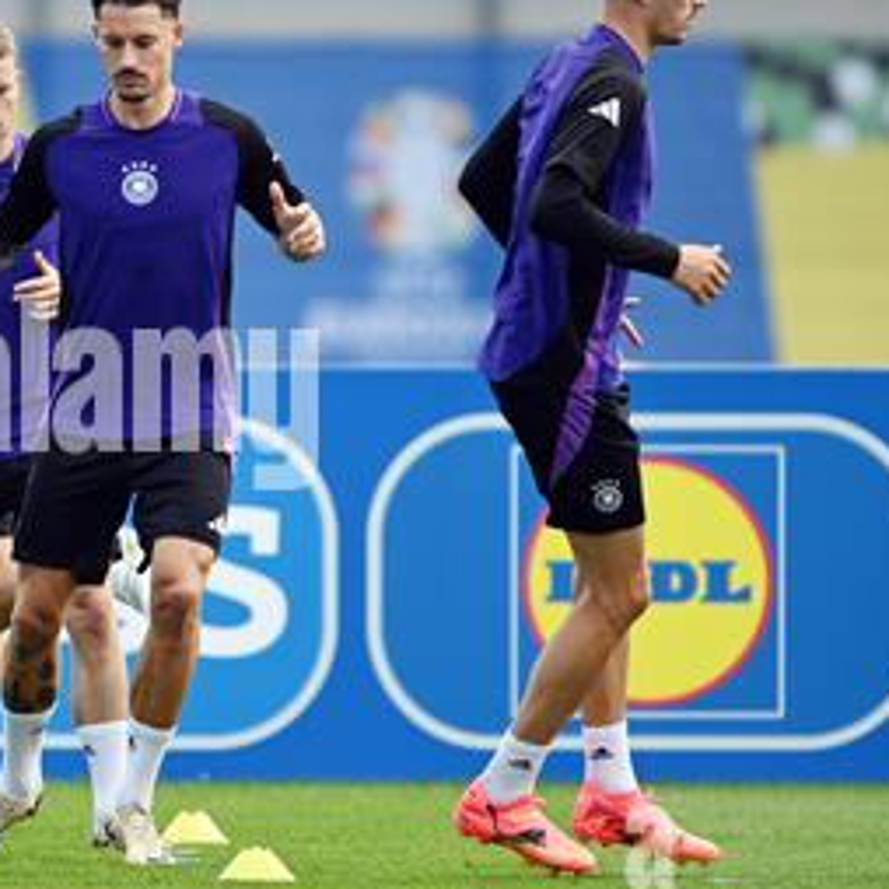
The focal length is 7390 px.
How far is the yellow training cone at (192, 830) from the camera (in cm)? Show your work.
Endpoints: (163, 837), (227, 837)
Real size ≈ 18.5 cm
Apparent size = 227 − 163 = 64 px
Depth = focal length × real size / apparent size = 7390 × 18.5 / 64 = 2136.2 cm
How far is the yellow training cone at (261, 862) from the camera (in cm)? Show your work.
Endpoints: (219, 874), (295, 877)
Real size ≈ 19.7 cm
Apparent size = √((295 − 219)² + (877 − 874)²) = 76 px
Depth = focal length × real size / apparent size = 7390 × 19.7 / 76 = 1915.6 cm
